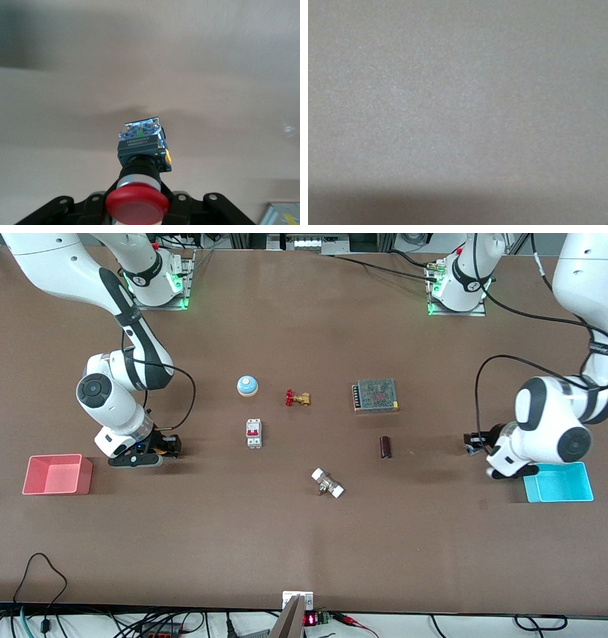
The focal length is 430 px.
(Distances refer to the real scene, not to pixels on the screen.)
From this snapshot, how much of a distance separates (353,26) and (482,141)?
7.7 centimetres

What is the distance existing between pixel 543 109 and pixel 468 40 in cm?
4.5

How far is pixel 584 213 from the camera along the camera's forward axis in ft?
0.635

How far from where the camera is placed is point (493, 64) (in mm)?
197

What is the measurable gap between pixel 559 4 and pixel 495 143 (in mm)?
67

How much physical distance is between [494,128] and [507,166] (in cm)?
1.8

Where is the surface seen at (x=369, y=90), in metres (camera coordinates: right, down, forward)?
(-0.040, -0.010, 0.190)

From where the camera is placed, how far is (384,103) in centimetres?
19.0

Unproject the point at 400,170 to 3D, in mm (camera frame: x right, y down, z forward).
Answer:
(-26, 26, 188)

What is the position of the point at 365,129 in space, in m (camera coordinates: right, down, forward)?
(-0.042, 0.008, 0.188)

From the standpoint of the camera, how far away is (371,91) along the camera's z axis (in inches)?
7.48

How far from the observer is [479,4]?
0.199 metres

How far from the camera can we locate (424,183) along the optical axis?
188mm

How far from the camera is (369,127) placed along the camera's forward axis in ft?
0.618

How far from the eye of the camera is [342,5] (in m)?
0.193

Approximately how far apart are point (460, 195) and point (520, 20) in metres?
0.082

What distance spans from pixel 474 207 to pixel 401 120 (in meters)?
0.051

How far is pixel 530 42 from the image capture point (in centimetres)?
19.9
